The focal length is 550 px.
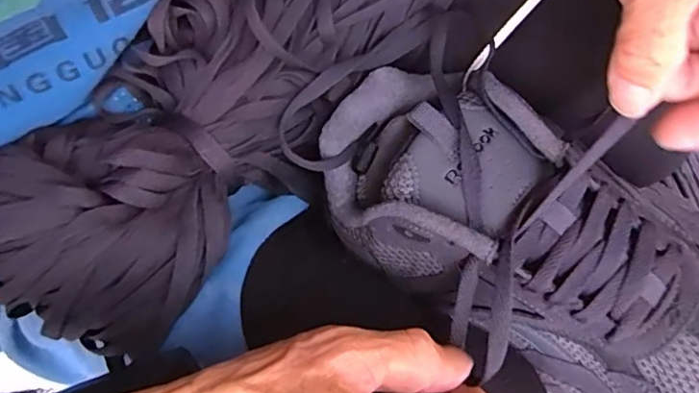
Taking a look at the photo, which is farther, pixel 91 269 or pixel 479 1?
pixel 479 1

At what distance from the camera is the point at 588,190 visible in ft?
0.725

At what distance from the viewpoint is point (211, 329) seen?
24.6 cm

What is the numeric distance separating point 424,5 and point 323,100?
7.3cm

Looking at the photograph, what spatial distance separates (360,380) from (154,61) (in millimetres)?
176

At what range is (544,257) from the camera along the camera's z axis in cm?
21.6

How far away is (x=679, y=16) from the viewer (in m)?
0.162

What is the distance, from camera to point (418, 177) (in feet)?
0.769

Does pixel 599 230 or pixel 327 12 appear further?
pixel 327 12

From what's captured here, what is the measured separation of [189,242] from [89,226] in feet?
0.129

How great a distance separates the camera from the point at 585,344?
0.743 ft

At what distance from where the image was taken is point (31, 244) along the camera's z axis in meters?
0.237

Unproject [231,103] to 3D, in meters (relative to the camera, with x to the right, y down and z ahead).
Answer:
(-0.054, -0.044, 0.262)

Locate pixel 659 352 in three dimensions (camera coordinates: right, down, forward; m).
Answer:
(0.124, 0.062, 0.207)

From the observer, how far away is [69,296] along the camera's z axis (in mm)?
246

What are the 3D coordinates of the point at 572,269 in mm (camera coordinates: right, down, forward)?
(91, 30, 215)

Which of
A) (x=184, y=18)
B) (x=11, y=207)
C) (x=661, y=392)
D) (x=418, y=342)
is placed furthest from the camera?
(x=184, y=18)

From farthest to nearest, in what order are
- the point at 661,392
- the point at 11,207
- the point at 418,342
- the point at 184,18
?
the point at 184,18 > the point at 11,207 > the point at 661,392 > the point at 418,342

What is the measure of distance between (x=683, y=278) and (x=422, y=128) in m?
0.124

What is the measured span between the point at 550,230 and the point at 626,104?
0.191 ft

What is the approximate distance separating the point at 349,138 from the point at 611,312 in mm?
148

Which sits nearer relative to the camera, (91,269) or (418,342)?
(418,342)

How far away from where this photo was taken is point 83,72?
24.9 centimetres
